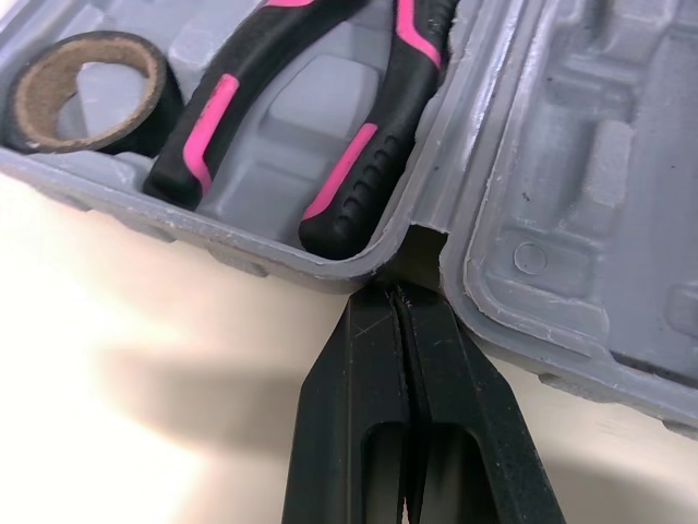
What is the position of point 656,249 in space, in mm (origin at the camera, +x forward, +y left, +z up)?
(103, -74, 3)

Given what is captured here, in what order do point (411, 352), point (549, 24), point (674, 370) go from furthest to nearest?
point (549, 24) → point (674, 370) → point (411, 352)

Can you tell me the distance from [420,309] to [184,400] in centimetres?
6.0

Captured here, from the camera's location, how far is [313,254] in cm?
10.1

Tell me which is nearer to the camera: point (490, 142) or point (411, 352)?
point (411, 352)

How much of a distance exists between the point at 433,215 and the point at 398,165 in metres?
0.02

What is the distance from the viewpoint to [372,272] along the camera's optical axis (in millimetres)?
88

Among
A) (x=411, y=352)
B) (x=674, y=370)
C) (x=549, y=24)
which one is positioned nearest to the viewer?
(x=411, y=352)

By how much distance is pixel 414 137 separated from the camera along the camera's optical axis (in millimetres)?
109

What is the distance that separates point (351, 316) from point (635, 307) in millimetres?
69

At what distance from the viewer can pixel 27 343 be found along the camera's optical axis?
0.348 feet

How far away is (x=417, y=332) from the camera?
0.238 ft

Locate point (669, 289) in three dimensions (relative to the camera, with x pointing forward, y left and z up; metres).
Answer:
(0.099, -0.074, -0.007)

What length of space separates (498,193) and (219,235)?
64 mm

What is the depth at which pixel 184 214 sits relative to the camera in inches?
3.92

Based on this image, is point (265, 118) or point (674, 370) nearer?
point (674, 370)

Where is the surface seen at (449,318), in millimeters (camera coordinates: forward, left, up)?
(80, -18, -11)

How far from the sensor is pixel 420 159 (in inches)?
3.93

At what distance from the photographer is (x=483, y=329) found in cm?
8.5

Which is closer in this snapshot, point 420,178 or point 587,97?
point 420,178

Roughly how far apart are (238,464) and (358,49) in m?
0.11

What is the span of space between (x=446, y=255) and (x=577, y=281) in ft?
0.12

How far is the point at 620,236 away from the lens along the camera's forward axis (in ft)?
0.34
